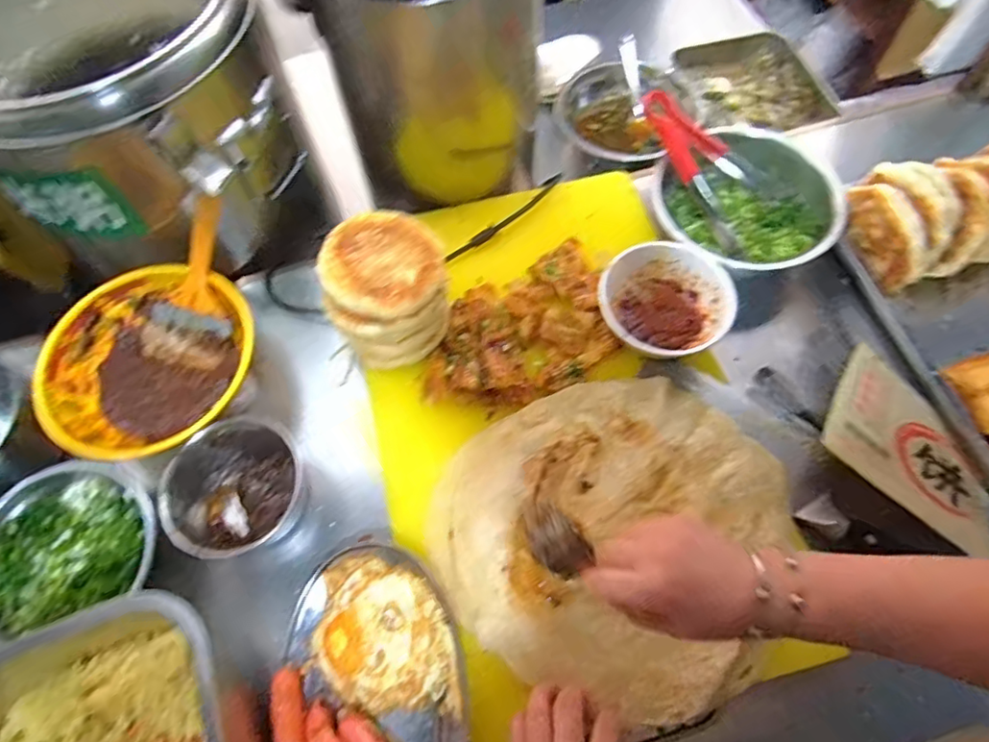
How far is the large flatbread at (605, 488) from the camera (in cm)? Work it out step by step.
Opposite edges: (426, 543), (802, 543)
Actual span across the view ~ 33.4 cm
Span in the image = 802 - 426 = 376 px
Focal length ~ 590 px
Depth = focal length * actual span / span in the image = 590 * 33.4 / 376 = 52.4 cm
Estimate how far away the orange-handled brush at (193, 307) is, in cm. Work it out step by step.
Opposite edges: (218, 197), (165, 364)
Actual span across the view ~ 17.6 cm
Span in the image = sqrt((218 - 165)**2 + (364 - 197)**2) = 175 px
Depth = focal length * actual span / span in the image = 590 * 17.6 / 175 = 59.3 cm
